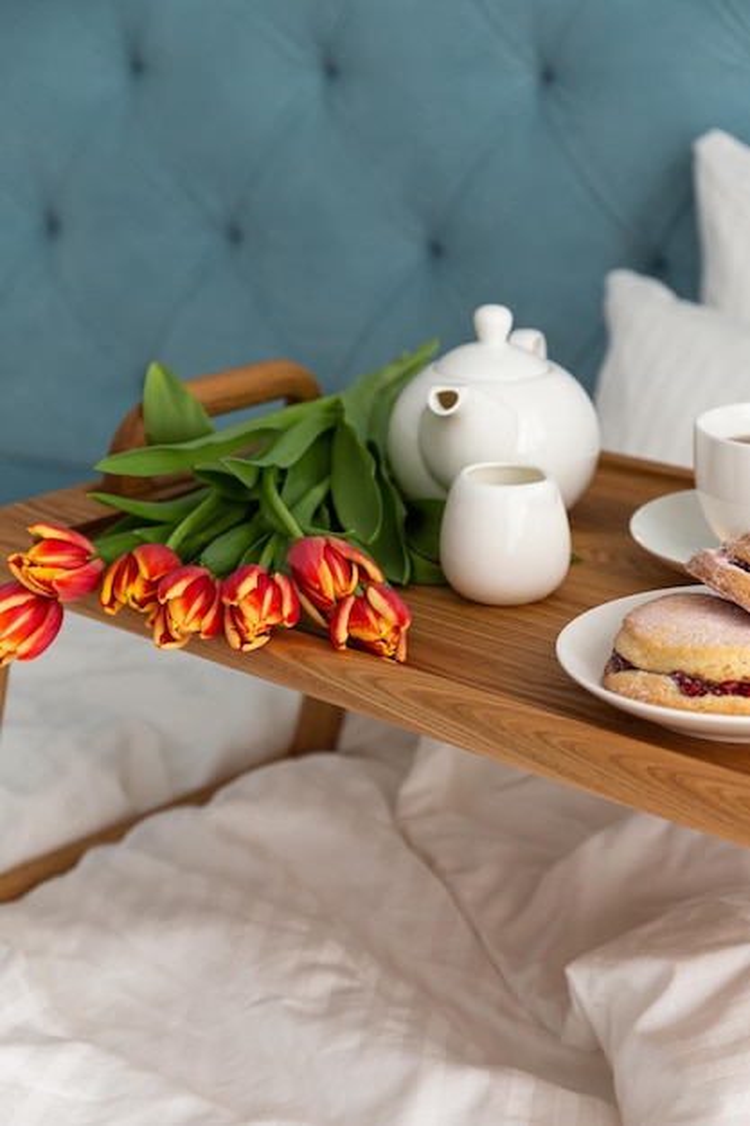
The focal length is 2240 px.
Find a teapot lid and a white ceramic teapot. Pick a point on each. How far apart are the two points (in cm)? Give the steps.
Teapot lid: pixel (497, 351), depth ≈ 142.9 cm
White ceramic teapot: pixel (493, 412), depth ≈ 137.2 cm
Difference across the image ≈ 4.3 cm
Depth difference = 142.9 − 137.2 = 5.7 cm
Distance = √(difference across the image² + depth difference²) = √(4.3² + 5.7²) = 7.1 cm
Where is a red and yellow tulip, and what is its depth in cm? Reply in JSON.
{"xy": [328, 571], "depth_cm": 125.0}
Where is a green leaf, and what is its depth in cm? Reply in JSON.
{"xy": [207, 445], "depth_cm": 140.1}
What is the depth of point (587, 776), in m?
1.142
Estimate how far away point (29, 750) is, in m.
1.708
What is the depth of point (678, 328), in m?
1.743
